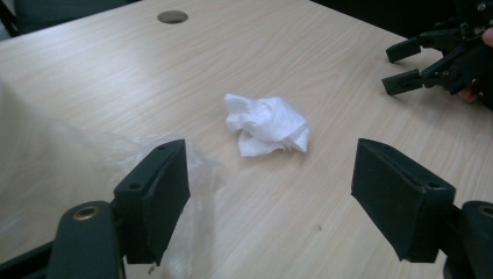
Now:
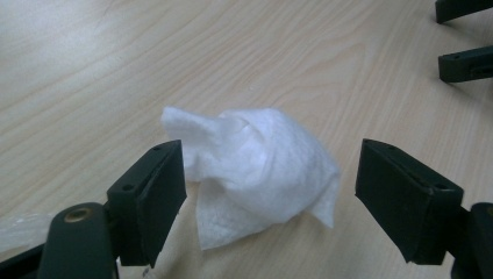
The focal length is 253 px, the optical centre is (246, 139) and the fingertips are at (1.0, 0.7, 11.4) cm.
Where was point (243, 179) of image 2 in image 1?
[260, 122]
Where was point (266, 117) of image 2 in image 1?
[273, 100]
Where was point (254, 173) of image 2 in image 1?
[267, 119]
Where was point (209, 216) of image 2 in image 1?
[245, 145]
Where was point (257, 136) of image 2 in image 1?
[268, 108]
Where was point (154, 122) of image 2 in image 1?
[216, 109]
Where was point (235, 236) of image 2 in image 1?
[258, 154]
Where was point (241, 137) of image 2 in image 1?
[261, 106]
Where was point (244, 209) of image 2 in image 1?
[261, 140]
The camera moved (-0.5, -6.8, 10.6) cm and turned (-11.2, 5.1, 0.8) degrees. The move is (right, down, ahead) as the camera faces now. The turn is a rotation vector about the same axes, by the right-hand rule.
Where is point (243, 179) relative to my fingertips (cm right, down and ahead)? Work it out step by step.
Match in image 1: (260, 122)
Lens distortion: small
Without the rotation = (260, 122) rotated by (11.2, -5.1, -0.8) degrees = (237, 71)
Disparity in y = 71 - 179 = -108 px
Pixels from centre = 71 - 139 = -68 px
Depth = (focal length * move down - pixels from centre * move ahead) / disparity = (253 * (-6.8) - (-68) * 10.6) / (-108) = (-1720.4 - (-720.8)) / (-108) = -999.6 / (-108) = 9.3 cm
Right of the camera = (x - centre x) * depth / focal length = (243 - 246) * 9.3 / 253 = -0.1 cm
Down from the camera = (y - centre y) * depth / focal length = (179 - 139) * 9.3 / 253 = 1.5 cm
From the fingertips = (right, down, depth) - fingertips = (-0.1, 1.5, 9.3) - (1.0, 0.7, 11.4) = (-1.1, 0.8, -2.1) cm
Between the fingers? yes
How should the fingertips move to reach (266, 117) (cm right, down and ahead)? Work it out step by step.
Match in image 1: (273, 100)
Lens distortion: small
Without the rotation = (273, 100) rotated by (11.2, -5.1, -0.8) degrees = (250, 47)
Disparity in y = 47 - 117 = -70 px
Pixels from centre = 47 - 139 = -92 px
Depth = (focal length * move down - pixels from centre * move ahead) / disparity = (253 * (-6.8) - (-92) * 10.6) / (-70) = (-1720.4 - (-975.2)) / (-70) = -745.2 / (-70) = 10.6 cm
Right of the camera = (x - centre x) * depth / focal length = (266 - 246) * 10.6 / 253 = 0.8 cm
Down from the camera = (y - centre y) * depth / focal length = (117 - 139) * 10.6 / 253 = -0.9 cm
From the fingertips = (right, down, depth) - fingertips = (0.8, -0.9, 10.6) - (1.0, 0.7, 11.4) = (-0.2, -1.6, -0.8) cm
Between the fingers? no
